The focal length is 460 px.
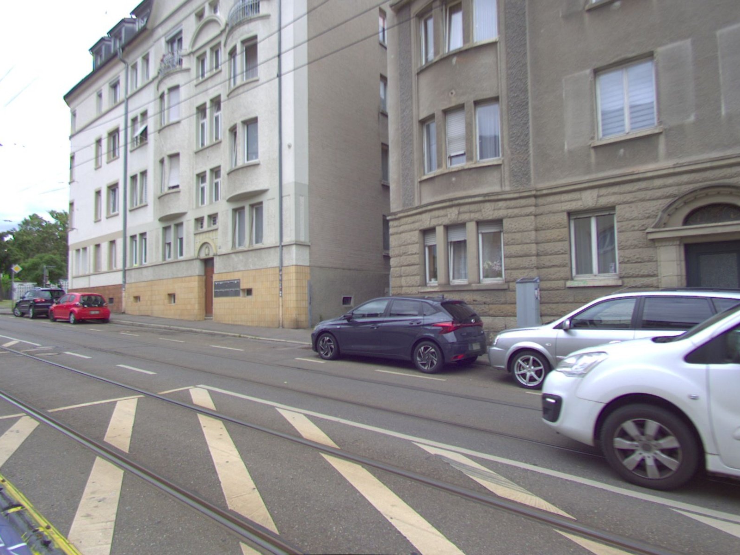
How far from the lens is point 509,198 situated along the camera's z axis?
12.0 m

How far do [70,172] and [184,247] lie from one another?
14366 mm

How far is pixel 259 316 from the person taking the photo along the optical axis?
17.8 metres

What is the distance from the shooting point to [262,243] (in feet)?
58.2

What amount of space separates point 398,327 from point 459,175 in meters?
5.42

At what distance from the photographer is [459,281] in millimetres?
12678

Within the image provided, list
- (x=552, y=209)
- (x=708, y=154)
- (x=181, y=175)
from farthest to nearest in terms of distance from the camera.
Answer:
(x=181, y=175)
(x=552, y=209)
(x=708, y=154)

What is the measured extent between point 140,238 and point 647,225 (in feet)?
77.0

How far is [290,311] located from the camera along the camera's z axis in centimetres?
1674

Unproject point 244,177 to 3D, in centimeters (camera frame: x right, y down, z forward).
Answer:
(-500, -388, 1814)

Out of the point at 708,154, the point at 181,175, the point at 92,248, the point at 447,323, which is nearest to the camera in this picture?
the point at 447,323

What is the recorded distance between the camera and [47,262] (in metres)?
42.8

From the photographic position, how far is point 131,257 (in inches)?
996

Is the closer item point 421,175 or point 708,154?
point 708,154

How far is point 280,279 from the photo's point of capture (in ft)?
56.2

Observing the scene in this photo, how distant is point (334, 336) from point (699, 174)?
8.28 metres

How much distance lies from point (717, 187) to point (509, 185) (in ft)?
13.8

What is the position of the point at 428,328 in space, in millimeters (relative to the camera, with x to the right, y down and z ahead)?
(1093, 940, 8847)

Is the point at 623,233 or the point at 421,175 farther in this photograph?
the point at 421,175

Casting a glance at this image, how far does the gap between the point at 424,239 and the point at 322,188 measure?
5956mm

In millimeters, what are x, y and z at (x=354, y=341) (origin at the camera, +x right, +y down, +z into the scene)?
(-339, 1343, 9962)

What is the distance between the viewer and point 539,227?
1182 centimetres
